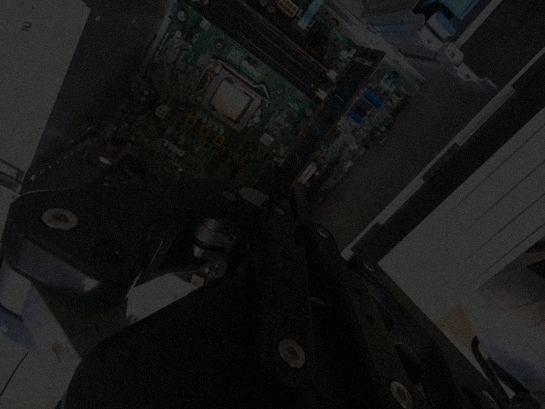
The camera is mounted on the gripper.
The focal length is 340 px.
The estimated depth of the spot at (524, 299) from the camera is 78.4 cm.
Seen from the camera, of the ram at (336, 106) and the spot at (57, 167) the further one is the spot at (57, 167).
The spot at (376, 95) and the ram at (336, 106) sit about 22.6 cm from each other.
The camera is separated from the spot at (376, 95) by 35.8 cm.
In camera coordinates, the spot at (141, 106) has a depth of 36.6 cm.
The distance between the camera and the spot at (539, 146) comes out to 40.4 cm.
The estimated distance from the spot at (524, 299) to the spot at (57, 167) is 95.8 cm.
